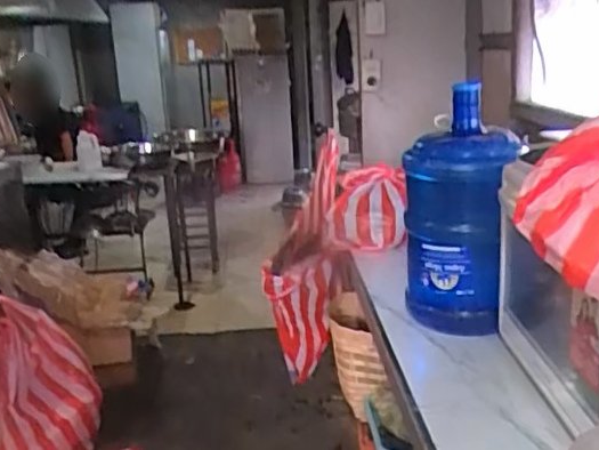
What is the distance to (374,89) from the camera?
2.430 metres

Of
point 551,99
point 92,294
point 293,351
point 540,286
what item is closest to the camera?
point 540,286

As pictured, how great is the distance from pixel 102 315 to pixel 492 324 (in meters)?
1.586

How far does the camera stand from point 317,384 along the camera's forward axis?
2.484 metres

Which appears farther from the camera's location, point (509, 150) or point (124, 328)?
point (124, 328)

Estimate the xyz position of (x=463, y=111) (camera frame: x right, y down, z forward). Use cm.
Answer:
(33.5, -23.2, 141.1)

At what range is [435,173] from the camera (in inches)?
53.38

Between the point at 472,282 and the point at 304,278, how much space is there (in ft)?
1.987

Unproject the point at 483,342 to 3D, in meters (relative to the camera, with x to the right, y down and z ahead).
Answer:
(0.365, 0.232, 1.371)

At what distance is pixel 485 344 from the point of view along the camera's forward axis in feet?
4.482

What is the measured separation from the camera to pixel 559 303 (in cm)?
133.6

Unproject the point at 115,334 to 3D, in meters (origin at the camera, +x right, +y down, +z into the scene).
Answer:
(-0.635, 0.378, 2.466)

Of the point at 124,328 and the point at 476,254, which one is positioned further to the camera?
the point at 124,328

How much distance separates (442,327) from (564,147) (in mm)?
650

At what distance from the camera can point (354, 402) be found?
2.075 metres

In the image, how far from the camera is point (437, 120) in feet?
5.828

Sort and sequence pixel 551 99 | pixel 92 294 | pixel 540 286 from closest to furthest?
pixel 540 286, pixel 551 99, pixel 92 294

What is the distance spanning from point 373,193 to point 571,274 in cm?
110.2

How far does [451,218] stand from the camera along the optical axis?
1.342 meters

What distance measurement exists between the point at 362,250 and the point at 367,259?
0.105 ft

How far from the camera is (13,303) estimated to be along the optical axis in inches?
83.83

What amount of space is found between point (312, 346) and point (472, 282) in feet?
2.499

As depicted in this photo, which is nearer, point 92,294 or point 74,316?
point 74,316
